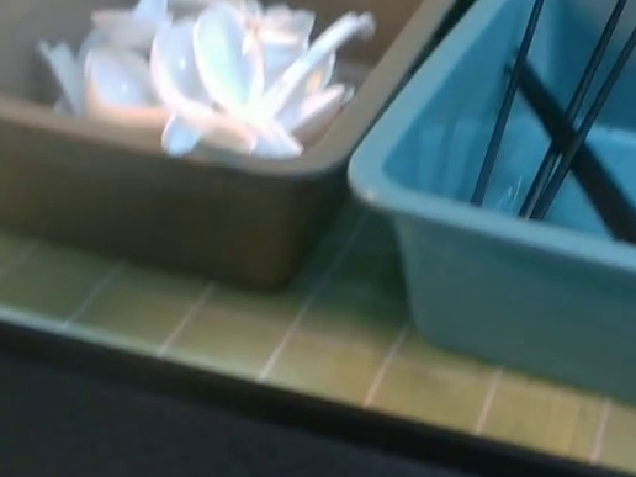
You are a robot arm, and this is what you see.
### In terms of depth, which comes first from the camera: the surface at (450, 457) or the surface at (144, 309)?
The surface at (450, 457)

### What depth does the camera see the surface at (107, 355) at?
~47.1 centimeters

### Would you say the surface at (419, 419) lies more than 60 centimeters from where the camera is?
No

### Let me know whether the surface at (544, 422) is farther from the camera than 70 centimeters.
No

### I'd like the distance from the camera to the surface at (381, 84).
~50.0 centimeters

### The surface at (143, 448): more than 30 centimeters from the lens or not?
Yes

